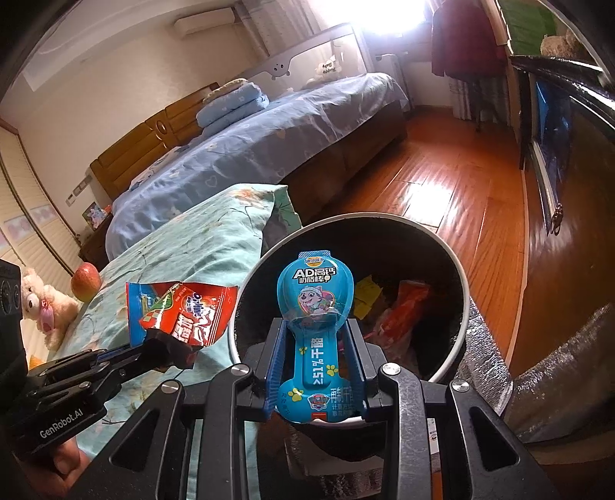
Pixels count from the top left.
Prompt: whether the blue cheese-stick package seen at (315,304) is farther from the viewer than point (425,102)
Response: no

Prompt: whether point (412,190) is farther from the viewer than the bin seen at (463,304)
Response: yes

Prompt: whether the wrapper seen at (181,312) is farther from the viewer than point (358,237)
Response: no

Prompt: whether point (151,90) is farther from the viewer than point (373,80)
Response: yes

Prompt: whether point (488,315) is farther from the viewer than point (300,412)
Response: yes

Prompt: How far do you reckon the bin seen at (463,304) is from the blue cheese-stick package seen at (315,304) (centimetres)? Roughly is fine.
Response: 11

